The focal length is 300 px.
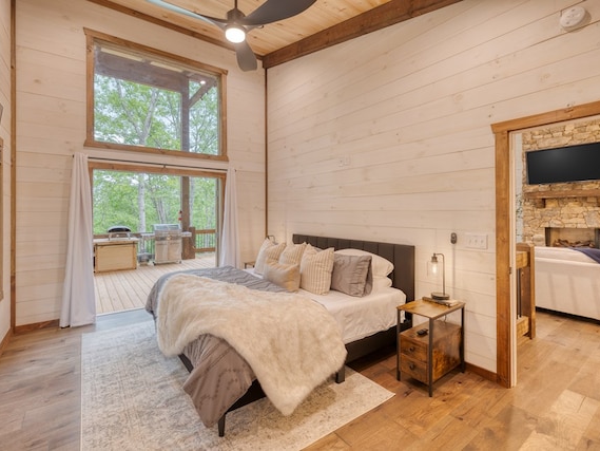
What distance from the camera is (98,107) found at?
3.91m

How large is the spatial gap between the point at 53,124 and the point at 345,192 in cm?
371

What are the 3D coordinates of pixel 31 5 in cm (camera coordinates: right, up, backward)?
(-318, 259, -338)

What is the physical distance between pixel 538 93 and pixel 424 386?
2438mm

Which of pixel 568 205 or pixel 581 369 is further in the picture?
pixel 568 205

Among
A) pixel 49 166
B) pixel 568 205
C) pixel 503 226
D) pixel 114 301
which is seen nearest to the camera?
pixel 503 226

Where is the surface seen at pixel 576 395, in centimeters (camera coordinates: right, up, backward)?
(209, -129, -239)

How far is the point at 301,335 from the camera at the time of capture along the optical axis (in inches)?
85.8

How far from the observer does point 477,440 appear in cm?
191

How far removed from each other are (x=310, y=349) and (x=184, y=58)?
4488mm

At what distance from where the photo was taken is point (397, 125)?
3.27m

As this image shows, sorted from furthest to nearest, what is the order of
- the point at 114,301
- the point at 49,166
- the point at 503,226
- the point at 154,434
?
the point at 114,301
the point at 49,166
the point at 503,226
the point at 154,434

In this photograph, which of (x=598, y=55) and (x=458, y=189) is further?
(x=458, y=189)

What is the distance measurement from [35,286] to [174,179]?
407 centimetres

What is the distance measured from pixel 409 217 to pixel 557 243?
505 centimetres

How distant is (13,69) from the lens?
324 centimetres

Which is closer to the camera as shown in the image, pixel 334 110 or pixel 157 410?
pixel 157 410

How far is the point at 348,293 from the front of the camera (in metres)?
2.95

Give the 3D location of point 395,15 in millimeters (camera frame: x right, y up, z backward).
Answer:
(1013, 2239, -3253)

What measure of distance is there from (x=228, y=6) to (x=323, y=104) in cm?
166

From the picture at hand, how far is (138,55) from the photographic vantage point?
4185mm

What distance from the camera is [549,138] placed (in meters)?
6.12

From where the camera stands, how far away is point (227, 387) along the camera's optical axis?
5.84 feet
